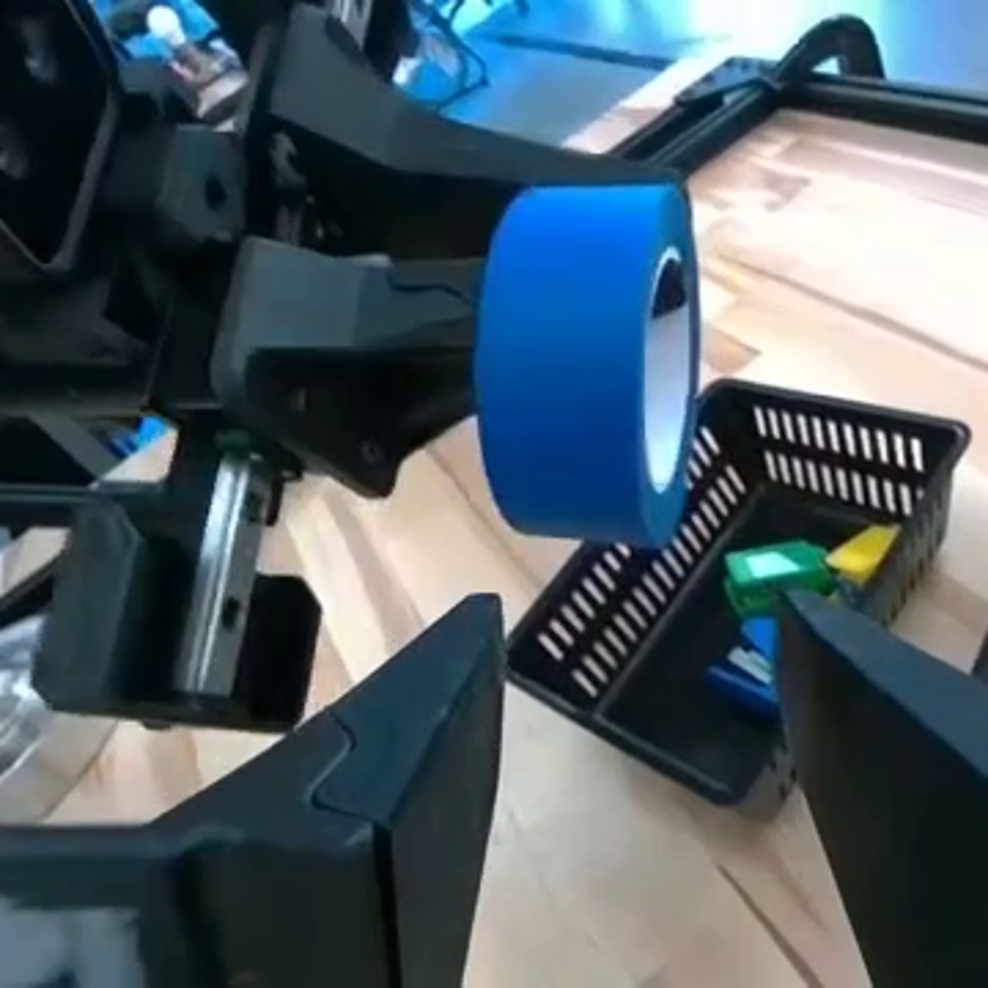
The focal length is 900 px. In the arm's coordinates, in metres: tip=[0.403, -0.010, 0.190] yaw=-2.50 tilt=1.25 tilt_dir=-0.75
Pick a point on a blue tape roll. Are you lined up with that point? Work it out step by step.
Blue tape roll: at (585, 358)
Going straight down, the gripper lands: below the image
Gap right in the image ~ -0.001 m
Gap up in the image ~ 0.041 m
Image right, in the arm's axes = (cos(yaw), sin(yaw)) = (cos(-2.50), sin(-2.50)) = (-0.801, -0.598)
Image up, in the arm's axes = (-sin(yaw), cos(yaw)) = (0.598, -0.801)
Move = gap right * image right + gap up * image up = -0.001 * (-0.801, -0.598) + 0.041 * (0.598, -0.801) = (0.025, -0.032) m
Target = tip + move = (0.403, -0.010) + (0.025, -0.032) = (0.428, -0.042) m
Length of the move = sqrt(0.025**2 + (-0.032)**2) = 0.041 m
Lined up (within 0.02 m)? 0.041 >= 0.02, so no
